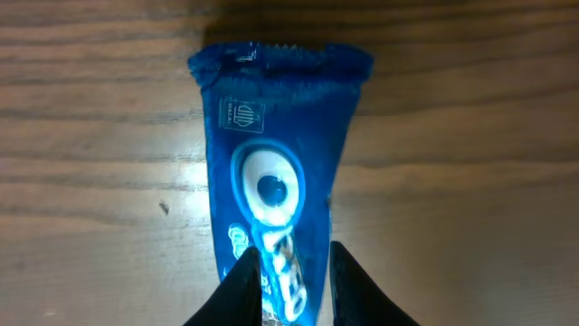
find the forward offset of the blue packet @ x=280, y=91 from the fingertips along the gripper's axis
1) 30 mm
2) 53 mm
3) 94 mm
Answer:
1) 30 mm
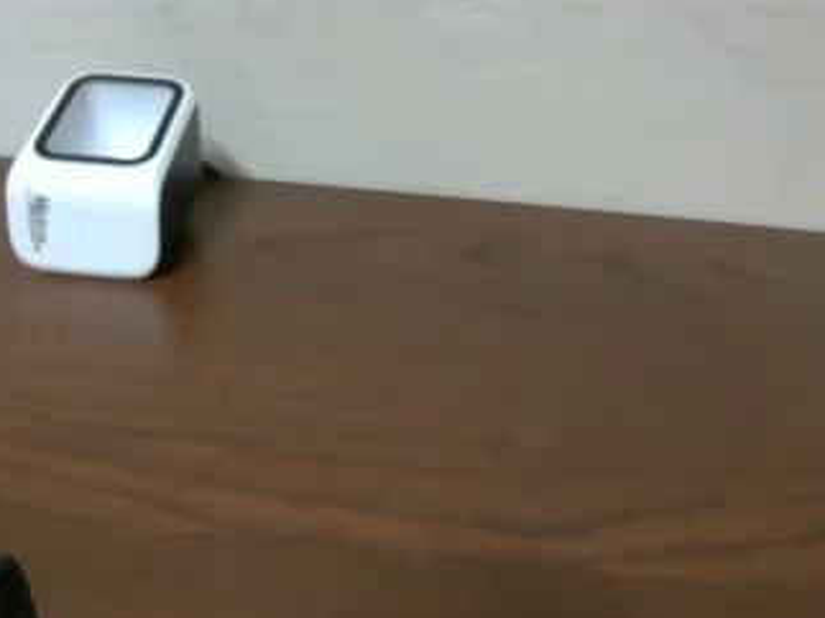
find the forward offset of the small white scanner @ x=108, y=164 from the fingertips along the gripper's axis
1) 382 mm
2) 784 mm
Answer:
1) 382 mm
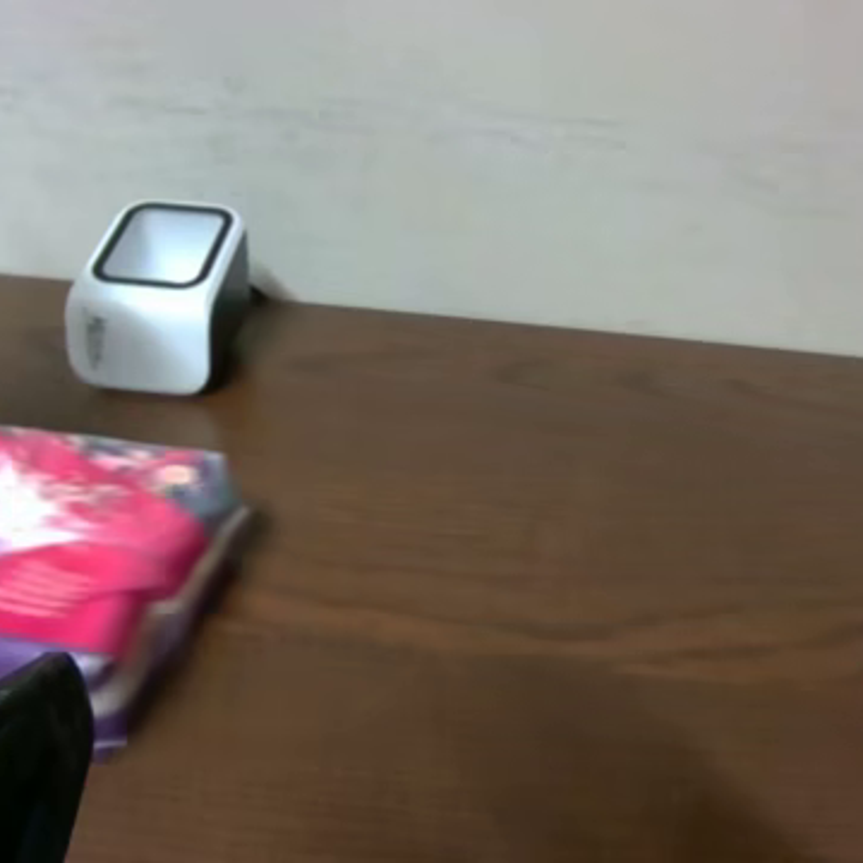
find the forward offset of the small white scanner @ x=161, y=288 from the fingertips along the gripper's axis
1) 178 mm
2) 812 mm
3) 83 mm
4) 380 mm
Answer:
4) 380 mm
